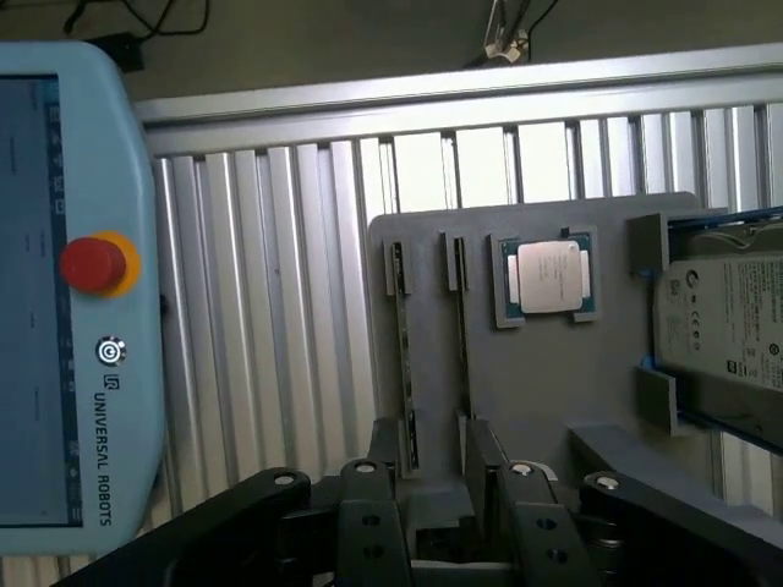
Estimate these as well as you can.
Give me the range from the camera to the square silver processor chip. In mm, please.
289 mm.
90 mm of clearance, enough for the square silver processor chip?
Yes.
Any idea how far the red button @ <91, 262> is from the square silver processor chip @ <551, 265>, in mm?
258 mm.
